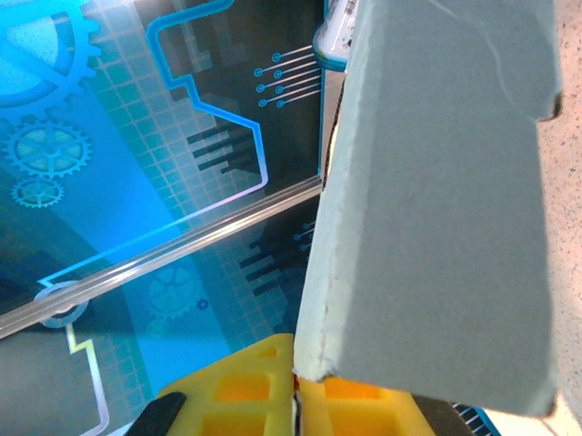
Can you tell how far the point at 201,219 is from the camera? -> 939 millimetres.
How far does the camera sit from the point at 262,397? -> 72 millimetres.
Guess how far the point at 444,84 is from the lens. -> 70 millimetres.
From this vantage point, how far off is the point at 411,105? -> 68 millimetres.
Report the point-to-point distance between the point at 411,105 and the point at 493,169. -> 19 millimetres.
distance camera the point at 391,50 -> 71 millimetres.
